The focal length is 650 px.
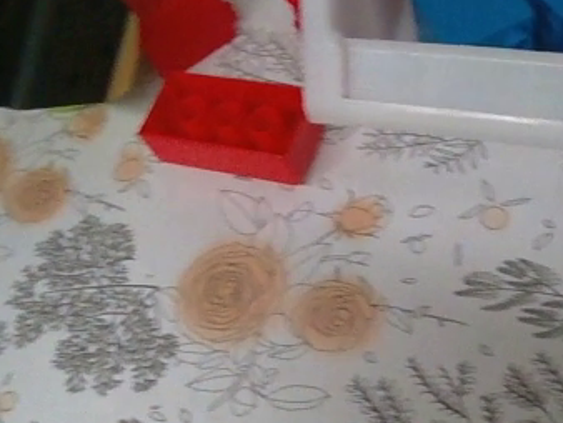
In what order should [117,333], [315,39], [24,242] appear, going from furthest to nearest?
[24,242], [117,333], [315,39]

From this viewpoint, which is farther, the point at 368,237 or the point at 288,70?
the point at 288,70

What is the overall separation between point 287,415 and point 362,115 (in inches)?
4.03

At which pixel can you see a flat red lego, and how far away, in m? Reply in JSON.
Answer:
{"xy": [232, 127], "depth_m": 0.250}

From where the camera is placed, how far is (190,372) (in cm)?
22.7

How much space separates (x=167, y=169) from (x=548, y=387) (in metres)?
0.172

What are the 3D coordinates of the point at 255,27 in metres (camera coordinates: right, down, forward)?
(-0.011, -0.082, 0.306)

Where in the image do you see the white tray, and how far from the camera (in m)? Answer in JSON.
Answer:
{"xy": [487, 79], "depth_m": 0.201}

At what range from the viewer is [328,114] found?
226 millimetres

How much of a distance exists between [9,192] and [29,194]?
0.035ft

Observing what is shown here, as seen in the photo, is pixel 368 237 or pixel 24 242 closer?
pixel 368 237

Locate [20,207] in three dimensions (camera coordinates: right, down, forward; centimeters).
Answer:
(-11.0, -0.1, 29.2)

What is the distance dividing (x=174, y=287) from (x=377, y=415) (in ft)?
0.302

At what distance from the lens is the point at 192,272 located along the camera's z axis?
0.248 metres

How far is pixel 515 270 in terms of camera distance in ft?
0.687

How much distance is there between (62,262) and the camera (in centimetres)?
26.9

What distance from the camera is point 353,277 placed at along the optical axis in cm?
22.7

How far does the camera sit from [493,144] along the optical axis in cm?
23.7

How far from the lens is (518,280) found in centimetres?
20.7
